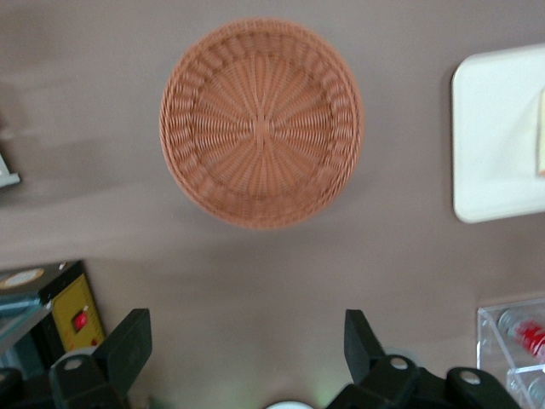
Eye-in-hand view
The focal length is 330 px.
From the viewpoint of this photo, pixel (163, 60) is 49.7 centimetres away.
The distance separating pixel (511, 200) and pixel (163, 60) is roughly 62.1 centimetres.
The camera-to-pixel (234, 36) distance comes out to 44.6 centimetres.
